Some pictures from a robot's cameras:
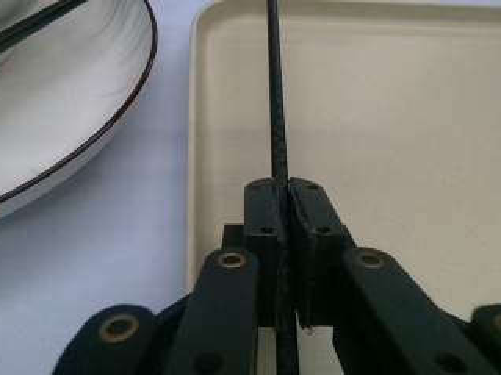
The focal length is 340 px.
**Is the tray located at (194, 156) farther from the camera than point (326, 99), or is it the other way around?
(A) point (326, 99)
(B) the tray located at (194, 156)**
A

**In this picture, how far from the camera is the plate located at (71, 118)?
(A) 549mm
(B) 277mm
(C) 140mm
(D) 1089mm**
C

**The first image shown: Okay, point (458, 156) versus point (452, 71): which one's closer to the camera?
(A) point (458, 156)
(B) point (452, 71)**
A

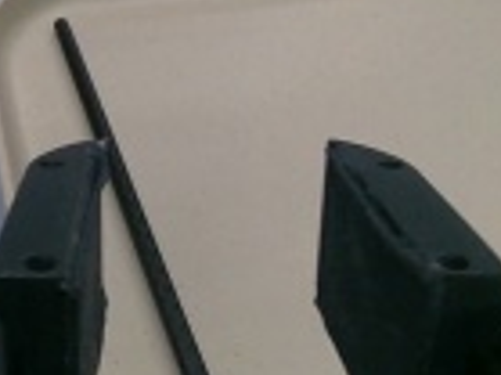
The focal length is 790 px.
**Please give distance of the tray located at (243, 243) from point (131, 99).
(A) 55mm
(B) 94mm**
A

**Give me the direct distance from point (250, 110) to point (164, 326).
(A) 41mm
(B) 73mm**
B

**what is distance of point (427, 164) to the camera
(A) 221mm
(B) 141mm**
A

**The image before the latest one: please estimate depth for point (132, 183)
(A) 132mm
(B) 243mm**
A

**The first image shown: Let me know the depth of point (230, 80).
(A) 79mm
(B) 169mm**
B

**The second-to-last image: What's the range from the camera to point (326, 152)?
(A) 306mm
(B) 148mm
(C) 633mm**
B

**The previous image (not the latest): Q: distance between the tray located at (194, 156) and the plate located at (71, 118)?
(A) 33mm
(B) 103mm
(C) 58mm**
C

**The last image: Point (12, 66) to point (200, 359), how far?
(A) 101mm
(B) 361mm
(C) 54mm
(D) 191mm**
A

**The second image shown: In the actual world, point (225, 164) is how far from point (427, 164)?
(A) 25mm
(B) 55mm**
B

